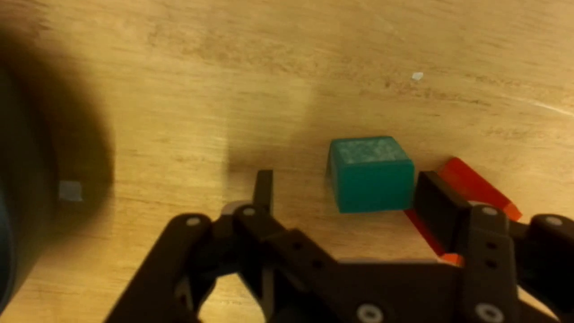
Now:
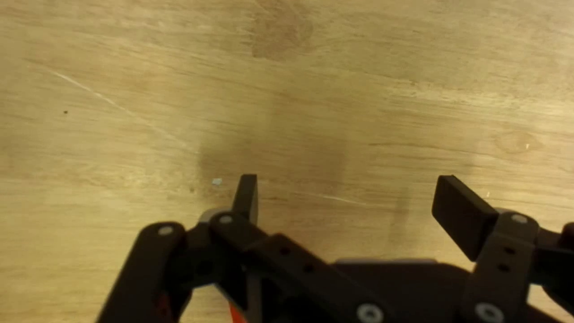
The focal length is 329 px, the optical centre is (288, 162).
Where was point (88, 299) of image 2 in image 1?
hidden
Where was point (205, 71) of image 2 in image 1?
out of view
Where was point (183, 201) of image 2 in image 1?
[375, 97]
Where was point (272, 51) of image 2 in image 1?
out of view
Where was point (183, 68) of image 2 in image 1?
out of view
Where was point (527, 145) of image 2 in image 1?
out of view
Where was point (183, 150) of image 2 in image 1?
[388, 34]
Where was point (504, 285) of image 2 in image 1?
on the gripper
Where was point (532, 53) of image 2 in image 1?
out of view
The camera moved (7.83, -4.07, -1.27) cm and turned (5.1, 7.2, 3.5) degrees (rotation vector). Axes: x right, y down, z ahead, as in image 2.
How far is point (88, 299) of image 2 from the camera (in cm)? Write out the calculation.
Same point in image 1: hidden, so can't triangulate
Estimated depth ≈ 19.3 cm
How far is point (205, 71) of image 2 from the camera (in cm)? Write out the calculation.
Same point in image 1: out of view, so can't triangulate
Estimated depth ≈ 16.3 cm
